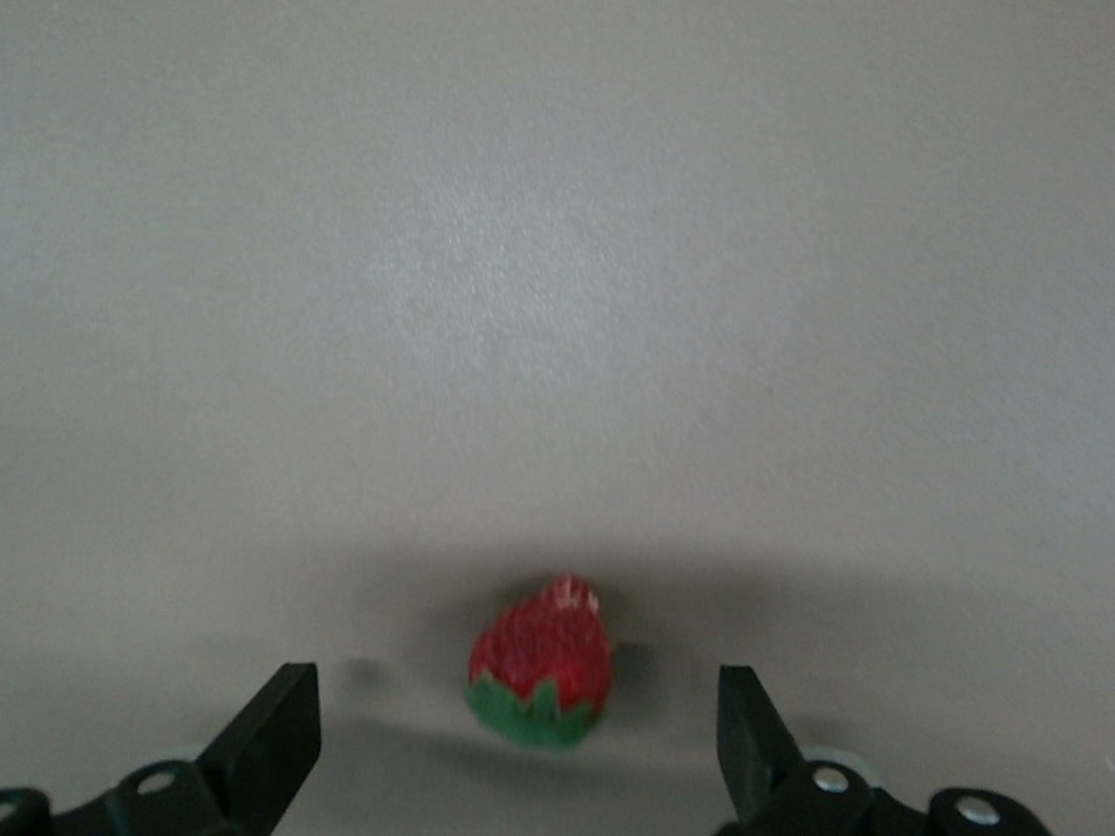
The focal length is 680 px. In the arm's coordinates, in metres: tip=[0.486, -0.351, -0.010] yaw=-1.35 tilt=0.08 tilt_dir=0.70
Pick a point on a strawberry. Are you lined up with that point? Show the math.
Strawberry: at (540, 666)
Spot straight below the gripper: (520, 680)
Offset right in the picture ≈ 0.008 m
Offset up in the picture ≈ 0.014 m
Picture right, in the arm's axes = (cos(yaw), sin(yaw)) = (cos(-1.35), sin(-1.35)) = (0.219, -0.976)
Picture up, in the arm's axes = (-sin(yaw), cos(yaw)) = (0.976, 0.219)
Move = offset right * picture right + offset up * picture up = 0.008 * (0.219, -0.976) + 0.014 * (0.976, 0.219) = (0.015, -0.005) m
Target = tip + move = (0.486, -0.351) + (0.015, -0.005) = (0.501, -0.356) m
Distance to move = sqrt(0.015^2 + (-0.005)^2) = 0.016 m
Lined up (within 0.02 m)? 0.016 < 0.02, so yes
